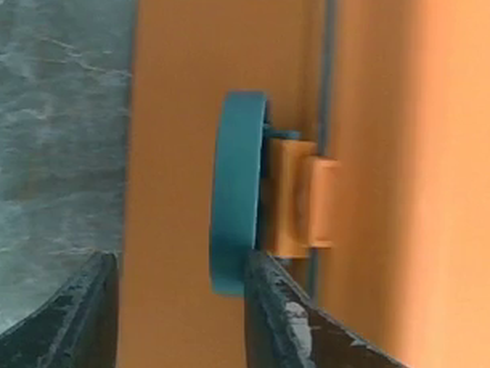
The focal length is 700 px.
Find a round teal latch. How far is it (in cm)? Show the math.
Position in the image: (245, 122)
Endpoints: (225, 294), (247, 91)
Apparent span = sqrt((247 - 225)^2 + (294 - 91)^2) = 204 px
Real span: about 4.6 cm
Distance = focal length * real span / apparent span = 700 * 4.6 / 204 = 15.8 cm
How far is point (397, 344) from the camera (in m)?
0.143
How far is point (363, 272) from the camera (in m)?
0.147
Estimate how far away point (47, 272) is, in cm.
26.3
